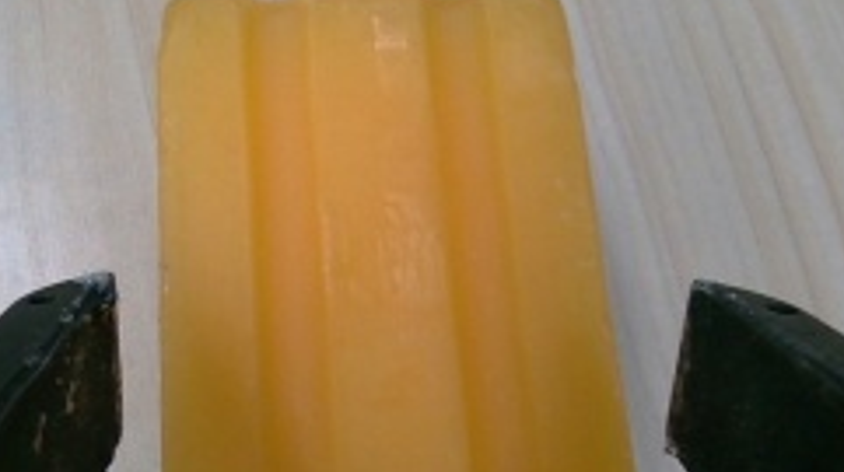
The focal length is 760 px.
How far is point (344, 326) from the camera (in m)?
0.117
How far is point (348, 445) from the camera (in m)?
0.113
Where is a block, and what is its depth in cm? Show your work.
Location: (393, 316)
Opposite edges: (163, 334), (607, 309)
Size in pixels = sqrt((607 - 163)**2 + (334 - 309)**2) = 445 px
True size ~ 7.0 cm
Depth = focal length * true size / size in pixels = 760 * 7.0 / 445 = 12.0 cm
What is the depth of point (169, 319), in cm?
11.9
